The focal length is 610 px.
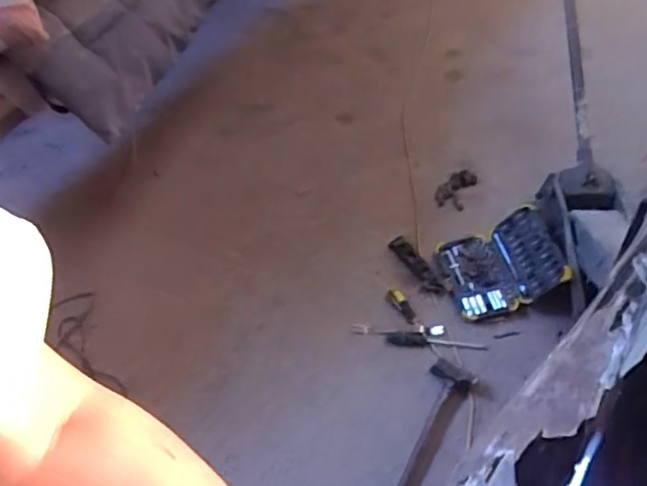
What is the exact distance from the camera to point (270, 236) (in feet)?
5.911

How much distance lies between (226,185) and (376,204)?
469 millimetres

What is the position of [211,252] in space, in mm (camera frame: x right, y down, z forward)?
(-318, 28, 1730)

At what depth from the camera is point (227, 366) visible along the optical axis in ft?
5.327

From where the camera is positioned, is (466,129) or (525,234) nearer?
(525,234)

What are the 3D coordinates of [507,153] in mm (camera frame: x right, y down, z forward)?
(607, -294, 2002)

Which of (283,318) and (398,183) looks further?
(398,183)

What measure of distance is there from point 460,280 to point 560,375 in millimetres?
1174

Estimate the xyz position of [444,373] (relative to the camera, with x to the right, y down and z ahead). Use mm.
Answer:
(300, 323, 1507)

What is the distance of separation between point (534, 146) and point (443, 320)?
2.363 ft

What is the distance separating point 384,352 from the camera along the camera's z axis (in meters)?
1.579

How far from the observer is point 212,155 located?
190.1 cm

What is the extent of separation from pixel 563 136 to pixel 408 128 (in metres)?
0.503

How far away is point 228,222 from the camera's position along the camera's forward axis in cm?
180.3

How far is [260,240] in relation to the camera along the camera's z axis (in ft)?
5.852

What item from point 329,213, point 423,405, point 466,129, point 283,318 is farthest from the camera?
point 466,129

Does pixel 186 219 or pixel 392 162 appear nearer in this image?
pixel 186 219

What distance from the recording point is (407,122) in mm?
2128

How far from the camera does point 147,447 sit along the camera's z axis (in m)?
0.346

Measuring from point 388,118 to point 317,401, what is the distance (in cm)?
104.4

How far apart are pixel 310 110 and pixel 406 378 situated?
1.054m

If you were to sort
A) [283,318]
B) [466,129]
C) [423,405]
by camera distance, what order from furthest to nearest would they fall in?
[466,129]
[283,318]
[423,405]

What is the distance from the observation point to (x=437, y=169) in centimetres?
199.6
